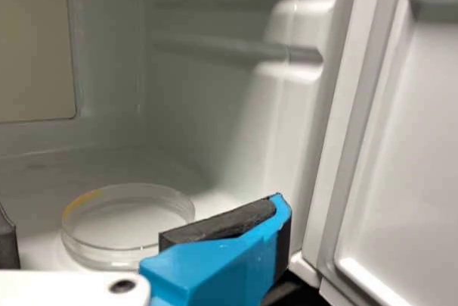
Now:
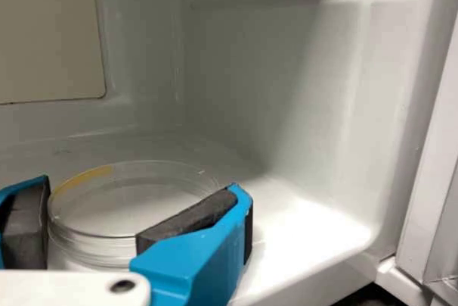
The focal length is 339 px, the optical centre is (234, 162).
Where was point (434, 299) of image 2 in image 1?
[323, 279]
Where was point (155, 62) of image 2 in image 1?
[120, 88]
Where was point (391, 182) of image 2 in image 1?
[297, 199]
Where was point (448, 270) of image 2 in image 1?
[329, 258]
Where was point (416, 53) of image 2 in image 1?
[309, 118]
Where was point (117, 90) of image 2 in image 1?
[86, 111]
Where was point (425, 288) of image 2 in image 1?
[318, 271]
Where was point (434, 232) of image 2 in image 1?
[322, 233]
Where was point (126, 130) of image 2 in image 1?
[93, 146]
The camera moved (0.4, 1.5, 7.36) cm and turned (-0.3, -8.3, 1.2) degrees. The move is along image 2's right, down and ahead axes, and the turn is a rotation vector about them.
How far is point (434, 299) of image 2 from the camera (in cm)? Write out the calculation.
Match in image 1: (323, 279)
Lens distortion: small
Corrected for the turn = (323, 279) rotated by (0.3, 8.3, -1.2) degrees = (380, 280)
Disparity in x = 380 - 434 = -54 px
Pixels from centre = 380 - 234 = 146 px
Depth = (focal length * move right - pixels from centre * move ahead) / disparity = (339 * 0.4 - 146 * 7.36) / (-54) = (135.6 - 1074.56) / (-54) = -938.96 / (-54) = 17.4 cm
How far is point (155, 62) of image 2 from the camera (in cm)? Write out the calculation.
Match in image 1: (120, 88)
Lens distortion: small
Corrected for the turn = (120, 88) rotated by (0.3, 8.3, -1.2) degrees = (171, 91)
Disparity in y = 91 - 62 = 29 px
Pixels from centre = 91 - 162 = -71 px
Depth = (focal length * move down - pixels from centre * move ahead) / disparity = (339 * 1.5 - (-71) * 7.36) / 29 = (508.5 - (-522.56)) / 29 = 1031.06 / 29 = 35.6 cm
